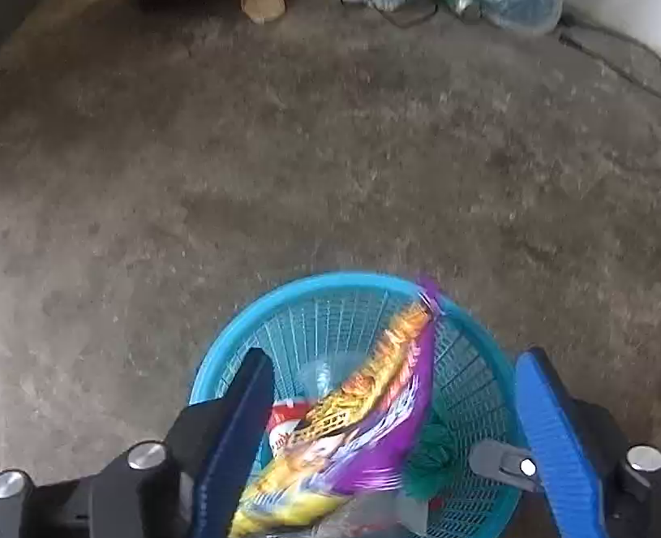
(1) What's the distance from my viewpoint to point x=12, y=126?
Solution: Approx. 71.6 centimetres
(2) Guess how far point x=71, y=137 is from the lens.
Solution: Approx. 71.4 centimetres
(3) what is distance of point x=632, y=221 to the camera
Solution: Approx. 74.7 centimetres
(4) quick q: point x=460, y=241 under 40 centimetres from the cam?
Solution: No
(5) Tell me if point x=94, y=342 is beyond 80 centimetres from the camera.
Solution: No
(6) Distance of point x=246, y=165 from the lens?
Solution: Approx. 71.7 centimetres
